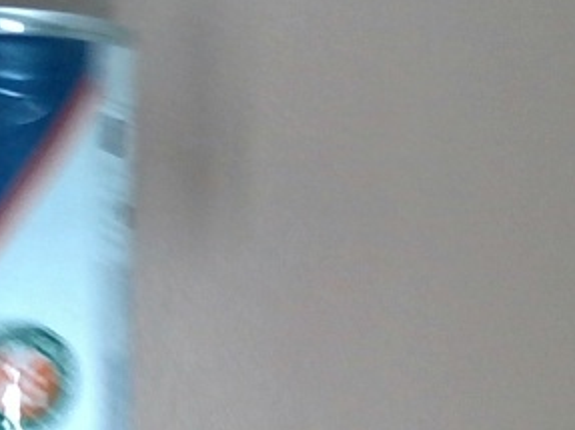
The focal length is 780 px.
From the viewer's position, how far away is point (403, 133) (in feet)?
0.97

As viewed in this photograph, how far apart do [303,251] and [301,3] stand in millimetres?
91

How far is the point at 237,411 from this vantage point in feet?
0.96

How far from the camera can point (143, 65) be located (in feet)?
0.87

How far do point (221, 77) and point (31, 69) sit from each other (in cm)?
11.7

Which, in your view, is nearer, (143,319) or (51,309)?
(51,309)

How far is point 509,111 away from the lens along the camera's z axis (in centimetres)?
30.7

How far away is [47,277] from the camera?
17.0 centimetres

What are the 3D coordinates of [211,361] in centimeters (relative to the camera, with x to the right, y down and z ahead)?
(-2.9, 5.4, 28.7)

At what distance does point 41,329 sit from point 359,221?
15.4 cm

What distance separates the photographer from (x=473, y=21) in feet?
0.98

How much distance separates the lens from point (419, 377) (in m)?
0.31

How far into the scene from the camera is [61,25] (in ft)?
0.55

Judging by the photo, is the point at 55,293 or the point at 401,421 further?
the point at 401,421

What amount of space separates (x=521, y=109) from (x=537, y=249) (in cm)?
5.5

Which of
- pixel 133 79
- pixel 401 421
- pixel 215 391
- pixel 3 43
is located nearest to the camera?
pixel 3 43

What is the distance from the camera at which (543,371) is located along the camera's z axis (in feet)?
1.06

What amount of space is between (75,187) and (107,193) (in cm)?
1.0

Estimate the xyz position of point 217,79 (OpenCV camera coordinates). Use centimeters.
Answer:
(-2.5, -4.9, 27.5)

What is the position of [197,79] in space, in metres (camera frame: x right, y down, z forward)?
(-0.032, -0.048, 0.273)

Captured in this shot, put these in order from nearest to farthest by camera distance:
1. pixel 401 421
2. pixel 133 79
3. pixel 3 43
pixel 3 43, pixel 133 79, pixel 401 421

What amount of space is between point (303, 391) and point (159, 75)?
13.0 cm

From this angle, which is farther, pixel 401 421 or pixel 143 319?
pixel 401 421
